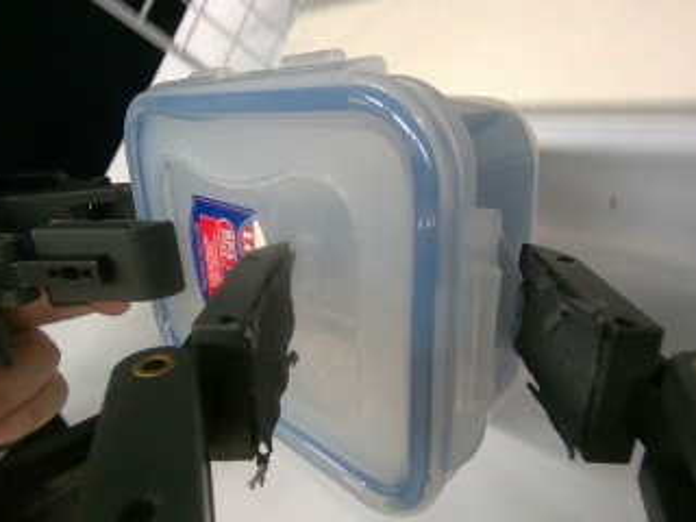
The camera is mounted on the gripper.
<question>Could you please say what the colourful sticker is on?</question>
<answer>The sticker is on the lid of the clear plastic container.</answer>
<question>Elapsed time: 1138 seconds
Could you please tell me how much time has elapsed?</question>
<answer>The elapsed time is 1138 seconds.</answer>
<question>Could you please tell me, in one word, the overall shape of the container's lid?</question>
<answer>Rectangular</answer>
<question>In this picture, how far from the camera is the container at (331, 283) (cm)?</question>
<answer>9.2 cm</answer>
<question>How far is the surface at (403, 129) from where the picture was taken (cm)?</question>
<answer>7.0 cm</answer>
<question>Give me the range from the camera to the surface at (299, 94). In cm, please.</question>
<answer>8.5 cm</answer>
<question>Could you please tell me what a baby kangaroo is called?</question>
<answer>A baby kangaroo is called a joey.</answer>
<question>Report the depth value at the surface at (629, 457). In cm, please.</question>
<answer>7.3 cm</answer>
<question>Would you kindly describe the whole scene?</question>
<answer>A clear plastic food container with a blue seal stands on its side on a white surface, between the dark jaws of a gripper. Part of a hand and more black hardware can be seen at the left. A white wire grid and a dark area are visible towards the top left.</answer>
